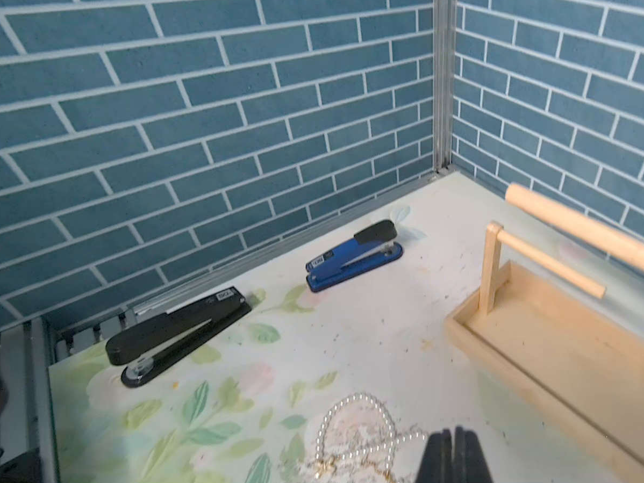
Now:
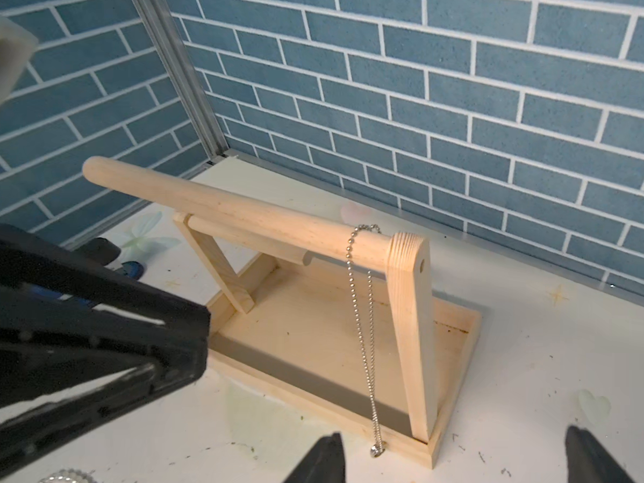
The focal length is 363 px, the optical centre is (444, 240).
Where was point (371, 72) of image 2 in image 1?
[638, 135]
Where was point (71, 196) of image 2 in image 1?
[350, 178]
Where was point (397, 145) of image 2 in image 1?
[635, 202]
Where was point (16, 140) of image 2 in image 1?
[340, 131]
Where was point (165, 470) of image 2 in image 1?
[437, 424]
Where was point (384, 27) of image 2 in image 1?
out of view
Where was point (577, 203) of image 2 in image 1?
out of view
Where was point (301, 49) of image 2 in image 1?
[570, 102]
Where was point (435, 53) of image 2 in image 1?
out of view
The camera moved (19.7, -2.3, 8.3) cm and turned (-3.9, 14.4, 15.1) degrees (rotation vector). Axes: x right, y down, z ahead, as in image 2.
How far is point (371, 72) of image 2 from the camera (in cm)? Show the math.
In image 1: (638, 135)
Lens distortion: small, but non-square pixels can throw off triangulation
Depth by eye: about 49.5 cm
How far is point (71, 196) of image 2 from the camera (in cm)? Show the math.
In image 1: (350, 178)
Lens distortion: small
With the camera's turn undone = (350, 178) rotated by (3.9, -14.4, -15.1) degrees = (224, 187)
Disparity in x = 224 - 71 = 153 px
Pixels from centre = 224 - 444 = -220 px
Depth = (focal length * move right - pixels from centre * move ahead) / disparity = (363 * 19.7 - (-220) * 8.3) / 153 = (7151.1 - (-1826)) / 153 = 8977.1 / 153 = 58.7 cm
